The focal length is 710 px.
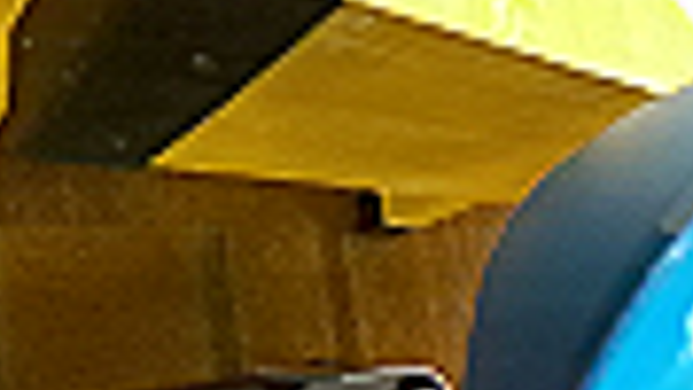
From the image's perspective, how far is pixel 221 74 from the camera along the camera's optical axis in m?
0.208

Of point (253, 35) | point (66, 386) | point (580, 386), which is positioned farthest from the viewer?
point (66, 386)

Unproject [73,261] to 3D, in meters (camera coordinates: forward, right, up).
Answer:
(0.900, -0.347, -0.085)

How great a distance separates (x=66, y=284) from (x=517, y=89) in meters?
0.774

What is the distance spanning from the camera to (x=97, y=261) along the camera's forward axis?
91.7 cm

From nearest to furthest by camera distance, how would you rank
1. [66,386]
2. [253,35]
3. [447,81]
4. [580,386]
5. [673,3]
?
[580,386] → [253,35] → [447,81] → [673,3] → [66,386]

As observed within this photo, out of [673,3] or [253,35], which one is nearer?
[253,35]

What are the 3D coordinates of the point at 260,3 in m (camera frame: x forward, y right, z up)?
(0.175, -0.021, 0.047)

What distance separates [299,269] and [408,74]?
0.883 metres

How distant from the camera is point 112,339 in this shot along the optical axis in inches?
35.52

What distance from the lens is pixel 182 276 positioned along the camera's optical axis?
38.54 inches

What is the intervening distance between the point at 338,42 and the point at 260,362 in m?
0.866

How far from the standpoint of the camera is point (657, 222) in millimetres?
103

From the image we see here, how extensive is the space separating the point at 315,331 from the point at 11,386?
429 mm

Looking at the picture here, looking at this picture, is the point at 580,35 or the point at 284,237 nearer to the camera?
the point at 580,35

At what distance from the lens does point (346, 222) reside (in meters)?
1.169

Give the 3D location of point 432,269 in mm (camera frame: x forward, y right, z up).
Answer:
(1255, 152, -132)

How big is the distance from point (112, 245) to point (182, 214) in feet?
0.363

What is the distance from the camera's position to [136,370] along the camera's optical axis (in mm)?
909

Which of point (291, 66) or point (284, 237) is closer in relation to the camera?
point (291, 66)

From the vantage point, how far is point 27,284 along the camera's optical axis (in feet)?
2.824

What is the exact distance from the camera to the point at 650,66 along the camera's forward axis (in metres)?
0.268

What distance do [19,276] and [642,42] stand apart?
0.795 metres
